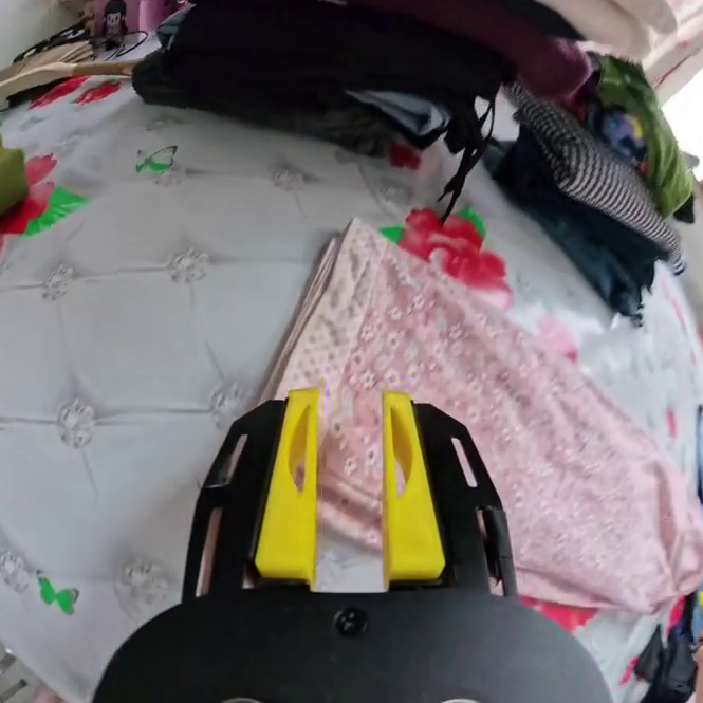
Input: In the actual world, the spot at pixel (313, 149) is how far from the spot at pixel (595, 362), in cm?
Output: 46.2 centimetres
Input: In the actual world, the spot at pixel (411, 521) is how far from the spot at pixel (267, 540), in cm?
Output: 3.6 centimetres
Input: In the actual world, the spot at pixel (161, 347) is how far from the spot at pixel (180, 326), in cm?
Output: 2.0 centimetres
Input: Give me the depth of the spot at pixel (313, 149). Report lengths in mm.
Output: 307 millimetres
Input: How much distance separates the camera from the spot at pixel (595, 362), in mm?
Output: 340 millimetres
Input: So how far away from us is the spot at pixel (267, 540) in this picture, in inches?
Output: 2.4 inches
